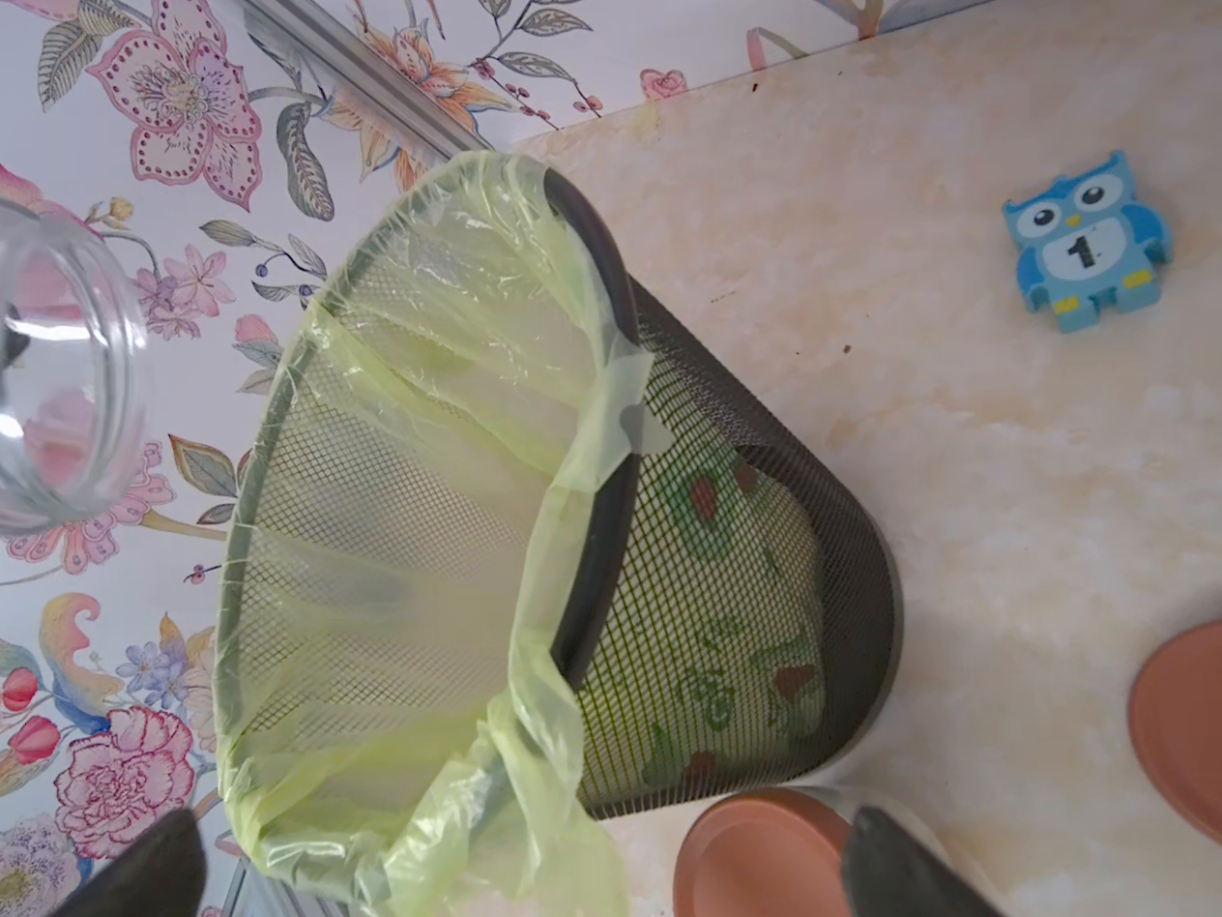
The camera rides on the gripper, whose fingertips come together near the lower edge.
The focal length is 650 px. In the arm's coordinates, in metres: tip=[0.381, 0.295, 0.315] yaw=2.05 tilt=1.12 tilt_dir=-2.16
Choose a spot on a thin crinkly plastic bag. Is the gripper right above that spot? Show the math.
Thin crinkly plastic bag: pixel (549, 869)
Where the gripper would land: (1002, 837)
Error right in the picture ≈ -0.026 m
Error up in the picture ≈ -0.003 m
Picture right, in the arm's axes = (cos(yaw), sin(yaw)) = (cos(2.05), sin(2.05)) = (-0.461, 0.887)
Picture up, in the arm's axes = (-sin(yaw), cos(yaw)) = (-0.887, -0.461)
Move = error right * picture right + error up * picture up = -0.026 * (-0.461, 0.887) + (-0.003) * (-0.887, -0.461) = (0.015, -0.022) m
Goal = tip + move = (0.381, 0.295) + (0.015, -0.022) = (0.396, 0.273) m
Distance to move = sqrt(0.015^2 + (-0.022)^2) = 0.027 m
Lined up (within 0.02 m)? 0.027 >= 0.02, so no
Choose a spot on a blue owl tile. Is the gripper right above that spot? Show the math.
Blue owl tile: pixel (1088, 242)
Where the gripper would land: (1002, 837)
Error right in the picture ≈ 0.102 m
Error up in the picture ≈ 0.233 m
Picture right, in the arm's axes = (cos(yaw), sin(yaw)) = (cos(2.05), sin(2.05)) = (-0.461, 0.887)
Picture up, in the arm's axes = (-sin(yaw), cos(yaw)) = (-0.887, -0.461)
Move = error right * picture right + error up * picture up = 0.102 * (-0.461, 0.887) + 0.233 * (-0.887, -0.461) = (-0.254, -0.017) m
Goal = tip + move = (0.381, 0.295) + (-0.254, -0.017) = (0.127, 0.278) m
Distance to move = sqrt((-0.254)^2 + (-0.017)^2) = 0.255 m
Lined up (within 0.02 m)? 0.255 >= 0.02, so no
